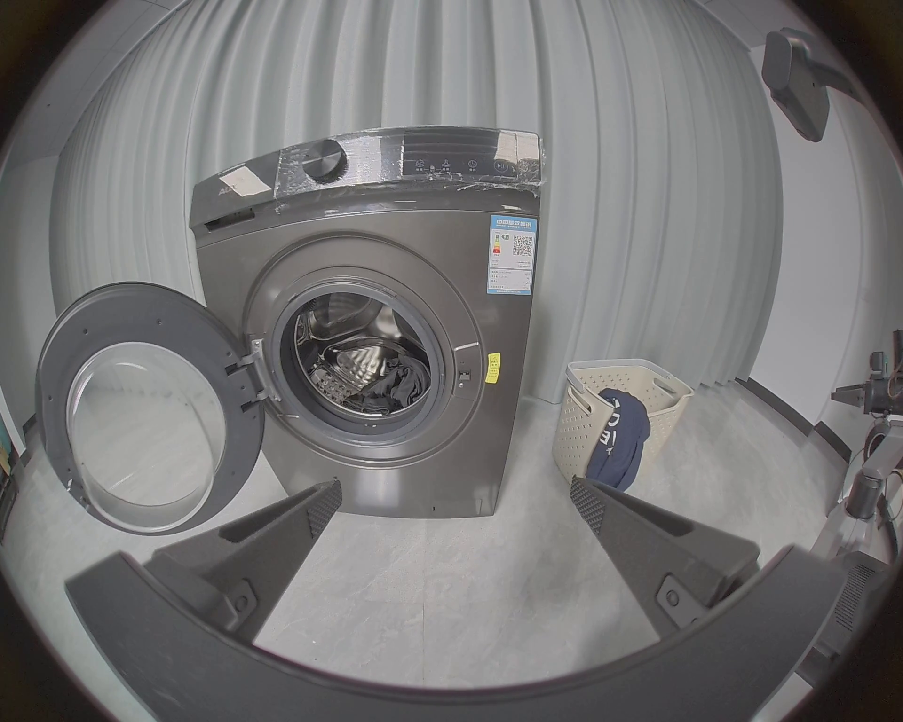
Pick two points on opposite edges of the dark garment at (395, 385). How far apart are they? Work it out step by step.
Physical size ≈ 18.0 cm
Opposite edges: (367, 412), (421, 362)
Size in pixels = √((421 - 367)² + (412 - 362)²) = 74 px
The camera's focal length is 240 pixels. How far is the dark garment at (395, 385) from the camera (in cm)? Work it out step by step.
Distance from the camera = focal length · physical size / size in pixels = 240 · 18.0 / 74 = 58.4 cm
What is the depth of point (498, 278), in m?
0.33
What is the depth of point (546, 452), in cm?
83.0
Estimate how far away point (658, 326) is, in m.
0.97
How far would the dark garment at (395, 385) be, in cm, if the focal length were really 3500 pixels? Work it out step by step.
Distance from the camera = focal length · physical size / size in pixels = 3500 · 18.0 / 74 = 851.4 cm
